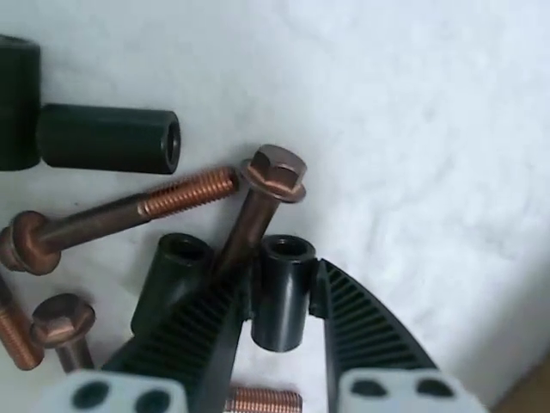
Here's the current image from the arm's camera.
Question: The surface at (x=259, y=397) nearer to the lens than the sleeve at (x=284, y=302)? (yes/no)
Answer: No.

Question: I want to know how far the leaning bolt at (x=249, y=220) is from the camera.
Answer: 4.5 inches.

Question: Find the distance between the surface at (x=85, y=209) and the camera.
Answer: 4.8 inches.

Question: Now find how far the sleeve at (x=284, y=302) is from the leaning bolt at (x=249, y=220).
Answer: 1.1 inches.

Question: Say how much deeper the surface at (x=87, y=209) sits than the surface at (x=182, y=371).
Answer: 1.6 inches.

